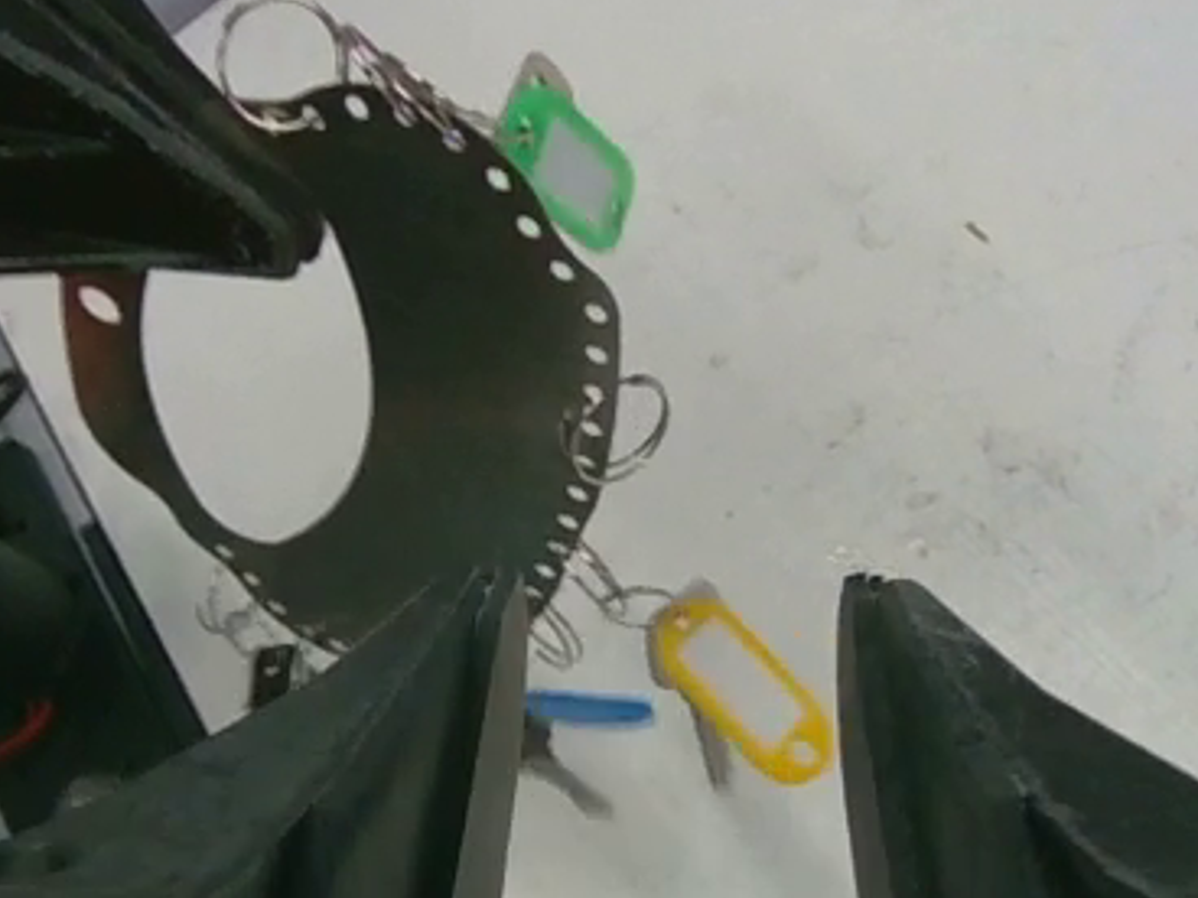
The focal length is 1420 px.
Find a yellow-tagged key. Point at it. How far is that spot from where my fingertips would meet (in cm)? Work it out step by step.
Where the fingertips would meet: pixel (677, 601), depth ≈ 14.9 cm
Yellow-tagged key: pixel (711, 658), depth ≈ 49.1 cm
Forward = object depth − fingertip depth = 49.1 − 14.9 = 34.2 cm
Right of the fingertips ≈ 0.5 cm
Down from the fingertips ≈ 6.2 cm
Straight-line distance = √(forward² + right² + down²) = √(34.2² + 0.5² + 6.2²) = 34.8 cm
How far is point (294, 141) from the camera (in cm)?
24.8
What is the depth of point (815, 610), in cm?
48.8
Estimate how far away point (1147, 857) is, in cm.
7.4
